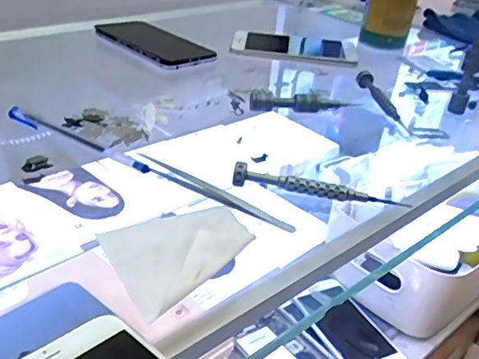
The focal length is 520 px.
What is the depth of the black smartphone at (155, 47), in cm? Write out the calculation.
Edges: (95, 25), (216, 57)
Actual size across the view ≈ 14.9 cm
Size in the image = √((216 − 95)² + (57 − 25)²) = 125 px
Distance from the camera = focal length × actual size ÷ size in the image = 520 × 14.9 ÷ 125 = 62.0 cm
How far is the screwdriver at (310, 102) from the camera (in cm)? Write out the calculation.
Edges: (249, 101), (358, 104)
Actual size across the view ≈ 10.5 cm
Size in the image = √((358 − 249)² + (104 − 101)²) = 109 px
Distance from the camera = focal length × actual size ÷ size in the image = 520 × 10.5 ÷ 109 = 50.1 cm
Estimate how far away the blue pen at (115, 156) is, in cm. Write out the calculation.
Edges: (8, 110), (148, 171)
Actual size across the view ≈ 12.2 cm
Size in the image = √((148 − 8)² + (171 − 110)²) = 153 px
Distance from the camera = focal length × actual size ÷ size in the image = 520 × 12.2 ÷ 153 = 41.5 cm
